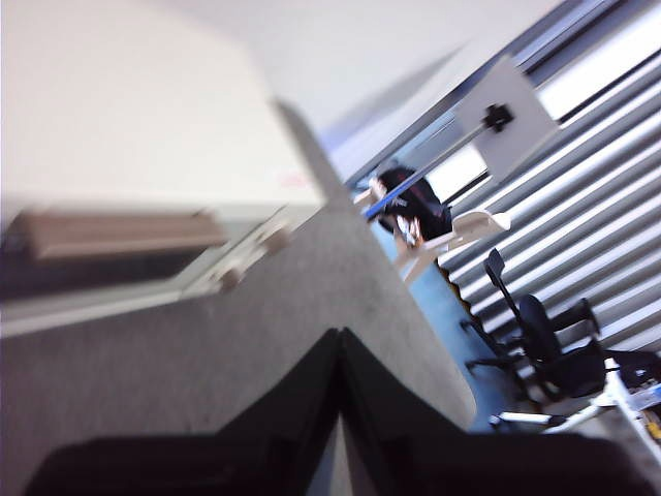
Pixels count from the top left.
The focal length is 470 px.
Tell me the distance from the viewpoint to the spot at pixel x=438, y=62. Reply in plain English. The spot at pixel x=438, y=62 sits 1337 mm from the camera.
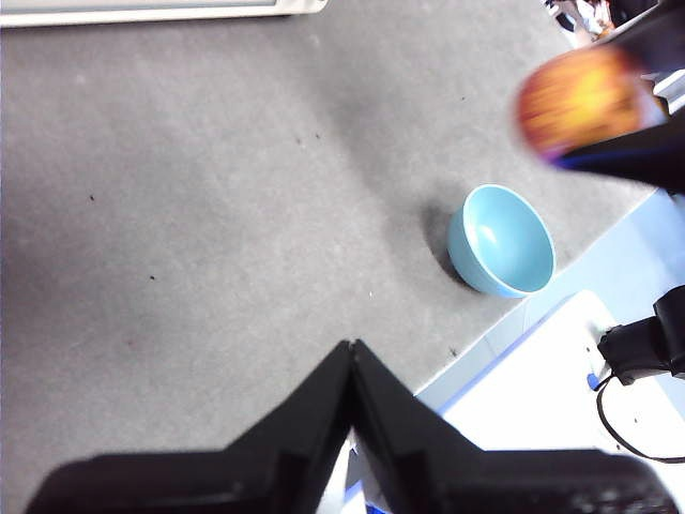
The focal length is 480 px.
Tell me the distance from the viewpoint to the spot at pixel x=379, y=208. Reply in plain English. The spot at pixel x=379, y=208 sits 488 mm from the camera.
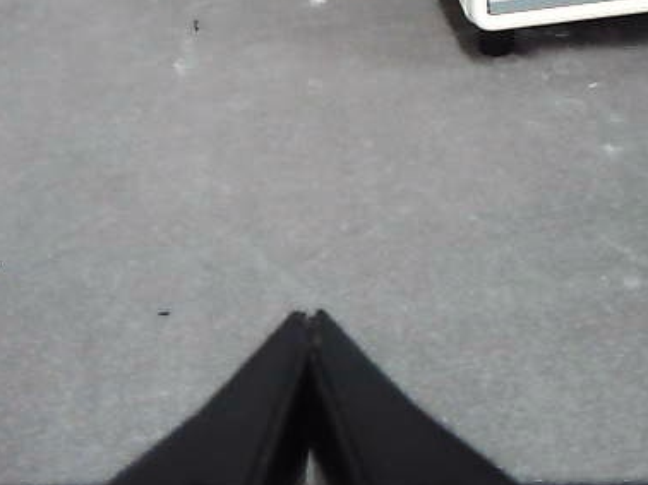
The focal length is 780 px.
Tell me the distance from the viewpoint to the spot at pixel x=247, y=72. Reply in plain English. The spot at pixel x=247, y=72 sits 410 mm from the camera.
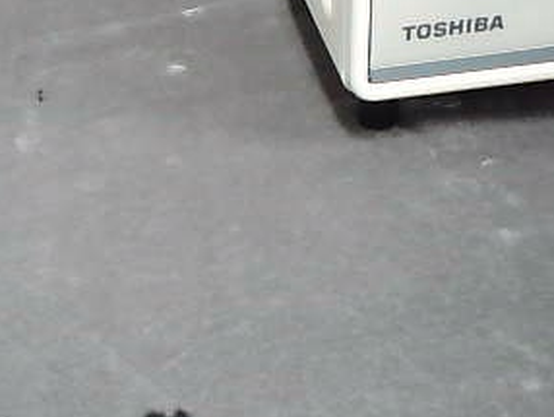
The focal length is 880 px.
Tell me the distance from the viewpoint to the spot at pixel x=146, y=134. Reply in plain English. The spot at pixel x=146, y=134 sits 425 mm from the camera.
